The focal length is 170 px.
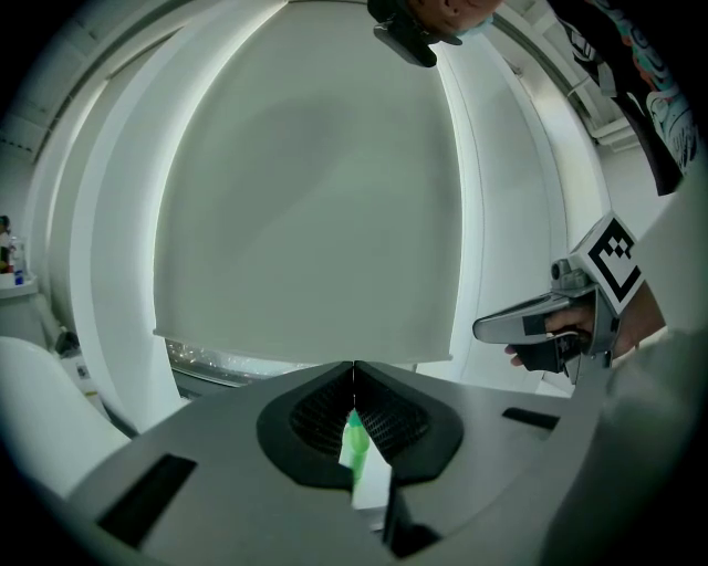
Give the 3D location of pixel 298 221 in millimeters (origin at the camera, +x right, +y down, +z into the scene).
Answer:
(-115, -126, 322)

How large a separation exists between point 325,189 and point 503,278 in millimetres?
406

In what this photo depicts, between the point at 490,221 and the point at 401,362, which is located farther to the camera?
the point at 401,362

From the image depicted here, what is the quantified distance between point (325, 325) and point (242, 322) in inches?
7.54

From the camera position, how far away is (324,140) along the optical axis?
1.005 ft

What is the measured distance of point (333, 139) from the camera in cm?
30.8

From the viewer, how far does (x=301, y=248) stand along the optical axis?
32.8cm

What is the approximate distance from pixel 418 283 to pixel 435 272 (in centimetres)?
4.8

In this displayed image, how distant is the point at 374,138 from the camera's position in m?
0.32

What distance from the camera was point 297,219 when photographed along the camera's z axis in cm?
32.1

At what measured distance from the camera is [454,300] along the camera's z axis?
0.37m

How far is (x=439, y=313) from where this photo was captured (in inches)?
14.60

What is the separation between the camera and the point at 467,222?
1.113 feet

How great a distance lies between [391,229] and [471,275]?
213 millimetres

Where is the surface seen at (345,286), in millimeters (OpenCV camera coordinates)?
(-18, 8, 345)

